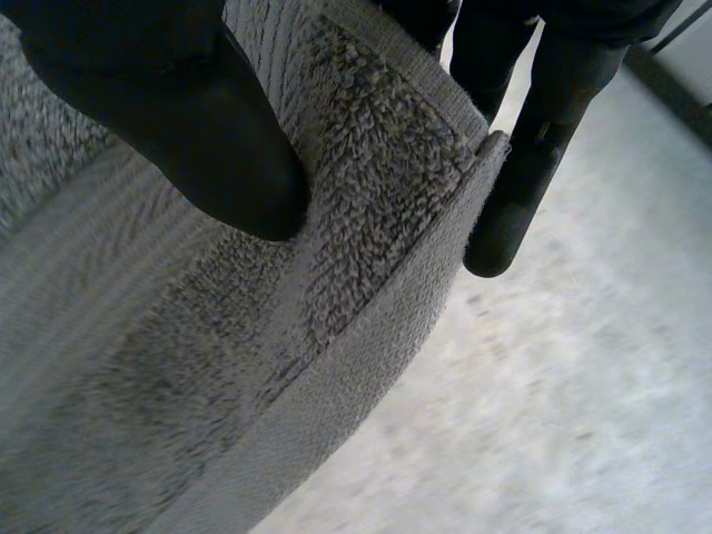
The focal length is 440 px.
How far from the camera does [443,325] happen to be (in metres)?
0.614

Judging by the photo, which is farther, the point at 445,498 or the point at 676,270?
the point at 676,270

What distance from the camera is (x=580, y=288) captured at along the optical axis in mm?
740

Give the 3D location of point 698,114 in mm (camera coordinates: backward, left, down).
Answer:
(-1070, -852, -368)

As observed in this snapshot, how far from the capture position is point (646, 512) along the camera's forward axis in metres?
0.608

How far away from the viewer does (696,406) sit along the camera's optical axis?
0.726m

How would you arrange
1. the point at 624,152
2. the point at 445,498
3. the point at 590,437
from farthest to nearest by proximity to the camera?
the point at 624,152
the point at 590,437
the point at 445,498

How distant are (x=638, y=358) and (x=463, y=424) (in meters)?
0.372

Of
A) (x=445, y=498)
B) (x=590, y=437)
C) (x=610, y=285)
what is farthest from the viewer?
(x=610, y=285)

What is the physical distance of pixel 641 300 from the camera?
782 millimetres

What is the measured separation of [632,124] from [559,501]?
0.875m

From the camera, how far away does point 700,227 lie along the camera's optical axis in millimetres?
947

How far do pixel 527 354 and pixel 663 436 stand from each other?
0.864 ft

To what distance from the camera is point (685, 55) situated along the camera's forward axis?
1.057m

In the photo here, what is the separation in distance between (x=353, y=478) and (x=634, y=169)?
88.3 centimetres

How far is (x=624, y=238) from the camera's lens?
2.746ft

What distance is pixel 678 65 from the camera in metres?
1.075

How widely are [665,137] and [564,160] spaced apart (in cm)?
39.9

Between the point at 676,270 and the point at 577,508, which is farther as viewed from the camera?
the point at 676,270

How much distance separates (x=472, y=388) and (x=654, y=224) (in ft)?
1.976

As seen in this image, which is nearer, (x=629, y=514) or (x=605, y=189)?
(x=629, y=514)

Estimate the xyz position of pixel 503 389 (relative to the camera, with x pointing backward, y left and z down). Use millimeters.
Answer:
(-605, -209, 175)

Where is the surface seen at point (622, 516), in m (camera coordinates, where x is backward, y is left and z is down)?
(-0.591, -0.368, 0.345)
